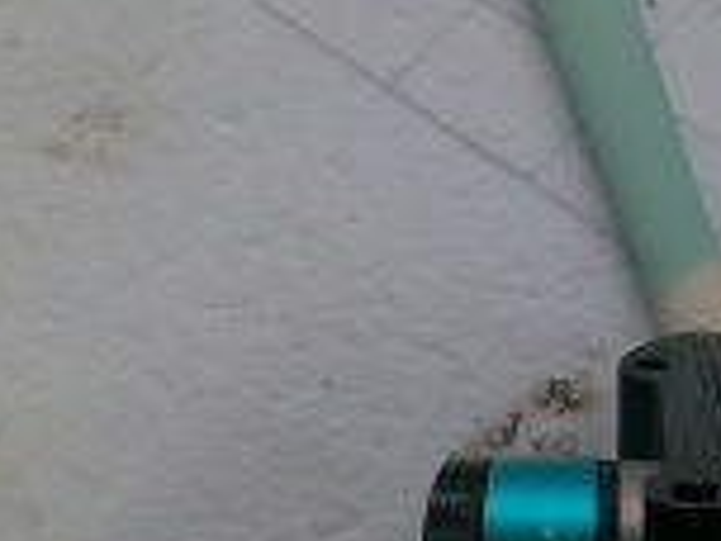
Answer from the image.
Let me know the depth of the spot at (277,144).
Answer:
about 14.0 cm
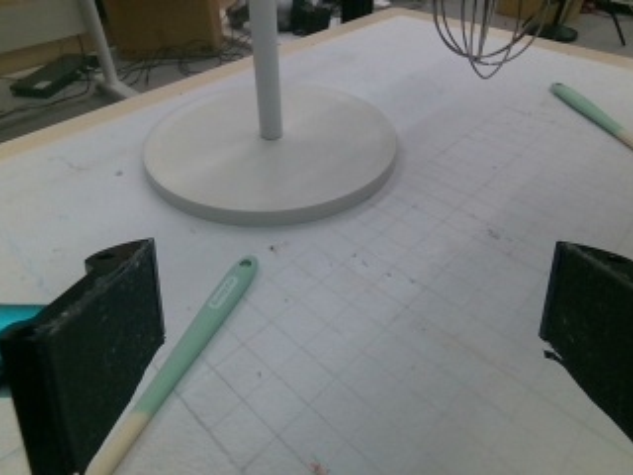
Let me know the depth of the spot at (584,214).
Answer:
about 30.2 cm
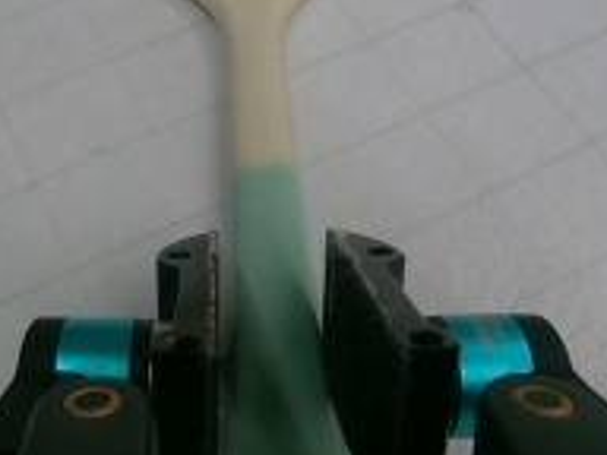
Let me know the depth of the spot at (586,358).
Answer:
about 11.6 cm
